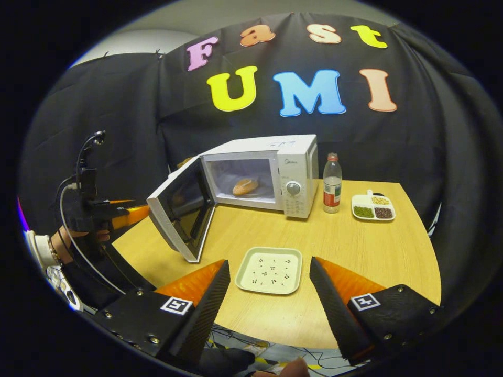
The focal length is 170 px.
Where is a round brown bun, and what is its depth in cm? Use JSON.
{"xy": [245, 186], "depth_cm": 67.6}
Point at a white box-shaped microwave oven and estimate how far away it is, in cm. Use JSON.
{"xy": [265, 173], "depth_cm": 65.1}
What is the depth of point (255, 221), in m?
0.574
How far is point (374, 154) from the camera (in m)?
0.638
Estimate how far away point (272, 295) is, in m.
0.310
